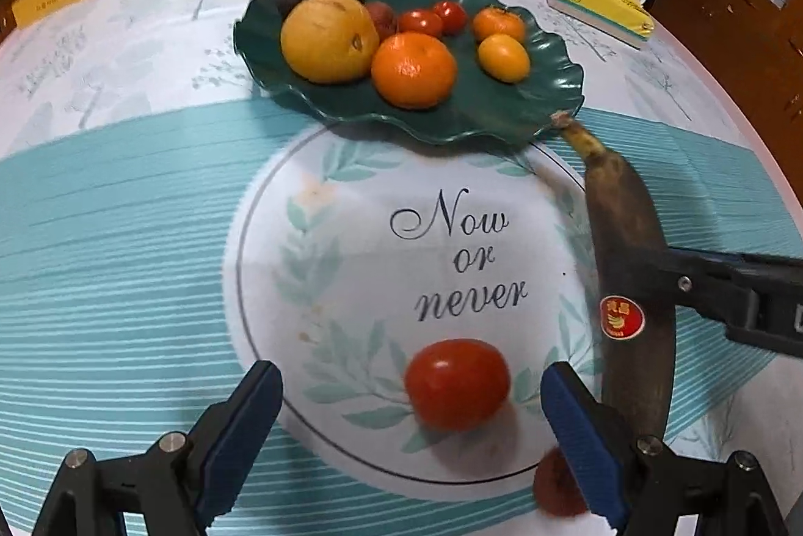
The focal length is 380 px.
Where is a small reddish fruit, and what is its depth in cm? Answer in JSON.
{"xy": [556, 484], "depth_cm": 11.6}
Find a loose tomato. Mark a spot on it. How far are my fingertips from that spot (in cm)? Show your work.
Where the fingertips would meet: pixel (406, 364), depth ≈ 13.1 cm
Loose tomato: pixel (457, 384), depth ≈ 11.3 cm
Ahead = object depth - fingertip depth = 11.3 - 13.1 = -1.8 cm
Right of the fingertips ≈ 1.6 cm
Down from the fingertips ≈ 0.2 cm
Total distance = sqrt(ahead^2 + right^2 + down^2) = sqrt((-1.8)^2 + 1.6^2 + 0.2^2) = 2.4 cm
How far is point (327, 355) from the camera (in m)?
0.136
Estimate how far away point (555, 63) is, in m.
0.236
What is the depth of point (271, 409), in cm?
10.1
